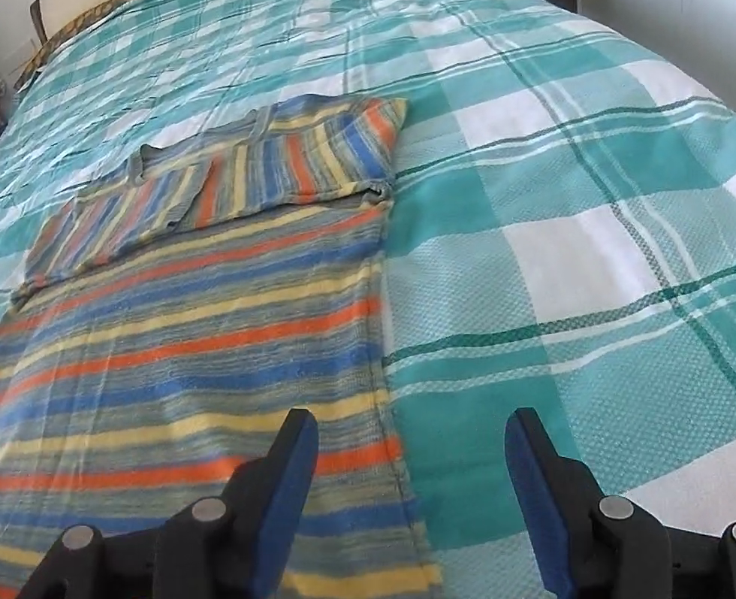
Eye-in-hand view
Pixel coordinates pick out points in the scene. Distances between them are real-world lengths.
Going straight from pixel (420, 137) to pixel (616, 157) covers 159mm.
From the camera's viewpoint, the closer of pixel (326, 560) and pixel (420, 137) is pixel (326, 560).
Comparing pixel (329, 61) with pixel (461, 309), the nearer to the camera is pixel (461, 309).
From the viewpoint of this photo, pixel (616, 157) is 277mm away.
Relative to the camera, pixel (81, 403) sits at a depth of 246mm.
